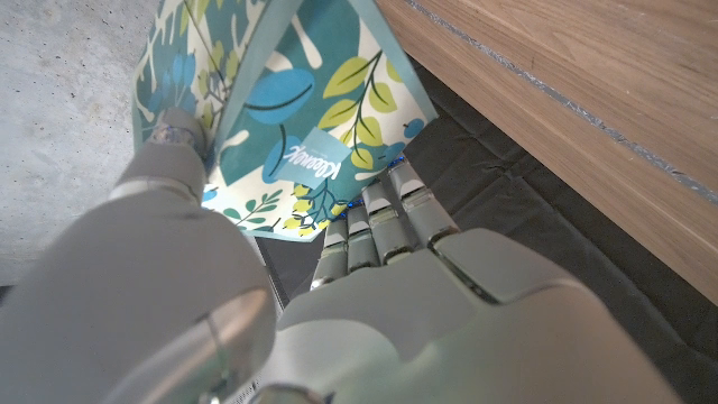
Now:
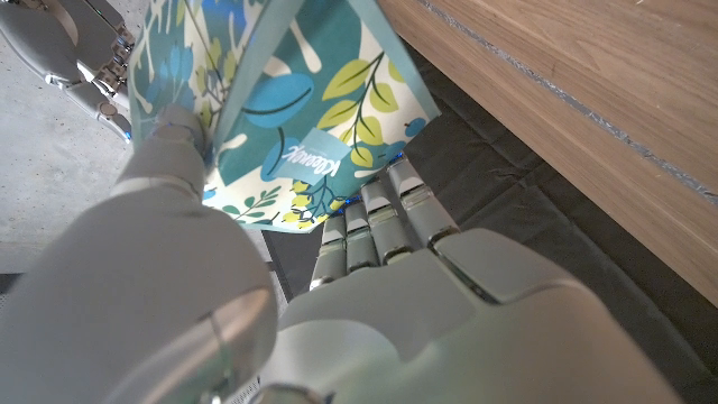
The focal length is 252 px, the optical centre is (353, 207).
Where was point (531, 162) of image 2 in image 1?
[515, 153]
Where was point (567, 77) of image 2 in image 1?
[545, 69]
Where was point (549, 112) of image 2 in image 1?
[530, 104]
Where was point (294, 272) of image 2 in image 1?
[287, 272]
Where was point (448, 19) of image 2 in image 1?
[432, 17]
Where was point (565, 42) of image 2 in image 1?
[543, 34]
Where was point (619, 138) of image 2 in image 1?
[595, 125]
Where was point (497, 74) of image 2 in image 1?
[481, 69]
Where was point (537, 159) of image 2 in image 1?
[521, 151]
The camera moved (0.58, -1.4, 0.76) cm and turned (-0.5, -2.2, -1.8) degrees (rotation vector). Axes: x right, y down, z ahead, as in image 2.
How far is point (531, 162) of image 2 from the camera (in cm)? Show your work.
Match in image 1: (515, 153)
Lens distortion: small
Without the rotation = (515, 153) rotated by (0.5, 2.2, 1.8) degrees = (531, 155)
Parallax in y = 155 - 162 = -7 px, too small to triangulate
Depth ≈ 57.2 cm
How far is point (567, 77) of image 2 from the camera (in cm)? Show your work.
Match in image 1: (545, 69)
Lens distortion: small, but non-square pixels can throw off triangulation
Depth ≈ 30.8 cm
